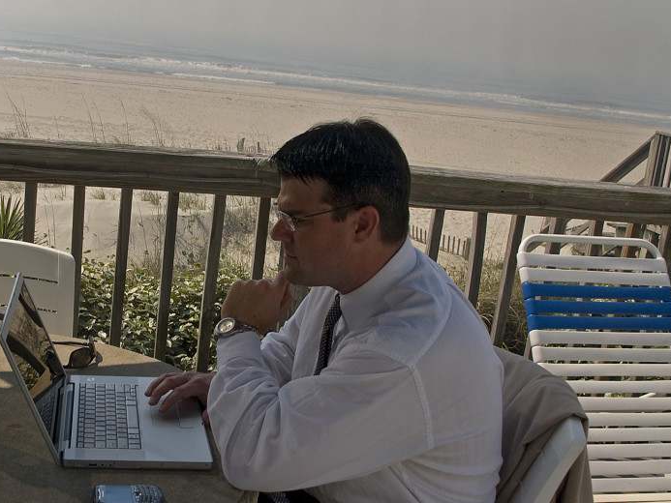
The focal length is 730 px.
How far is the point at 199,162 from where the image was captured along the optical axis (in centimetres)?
262

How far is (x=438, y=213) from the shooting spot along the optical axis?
2934 mm

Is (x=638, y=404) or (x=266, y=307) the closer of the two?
(x=266, y=307)

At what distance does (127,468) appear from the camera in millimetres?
1483

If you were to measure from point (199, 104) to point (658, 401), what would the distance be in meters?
27.3

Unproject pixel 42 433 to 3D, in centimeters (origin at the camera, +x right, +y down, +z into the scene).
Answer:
(-59, 37, 148)

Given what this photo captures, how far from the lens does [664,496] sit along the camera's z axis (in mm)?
2601

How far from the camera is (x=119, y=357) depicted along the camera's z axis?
206 centimetres

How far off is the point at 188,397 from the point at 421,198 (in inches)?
52.2

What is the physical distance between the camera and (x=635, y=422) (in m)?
2.80

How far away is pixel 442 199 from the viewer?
2.78 meters

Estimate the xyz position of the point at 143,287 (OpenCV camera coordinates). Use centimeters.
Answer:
(-124, 23, 473)

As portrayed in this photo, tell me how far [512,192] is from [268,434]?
66.3 inches

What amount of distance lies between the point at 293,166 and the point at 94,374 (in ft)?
2.71

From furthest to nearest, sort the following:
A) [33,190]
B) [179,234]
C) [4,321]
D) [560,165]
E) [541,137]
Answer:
1. [541,137]
2. [560,165]
3. [179,234]
4. [33,190]
5. [4,321]

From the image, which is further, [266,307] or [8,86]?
[8,86]

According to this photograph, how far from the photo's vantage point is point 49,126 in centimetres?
2111

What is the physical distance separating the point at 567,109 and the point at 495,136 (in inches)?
637

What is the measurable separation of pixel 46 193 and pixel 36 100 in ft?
41.6

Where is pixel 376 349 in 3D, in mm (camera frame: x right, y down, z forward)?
(78, 189, 1402)

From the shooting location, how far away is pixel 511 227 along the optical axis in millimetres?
3026

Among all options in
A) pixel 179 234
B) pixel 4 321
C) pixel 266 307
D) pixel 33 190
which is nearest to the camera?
pixel 4 321
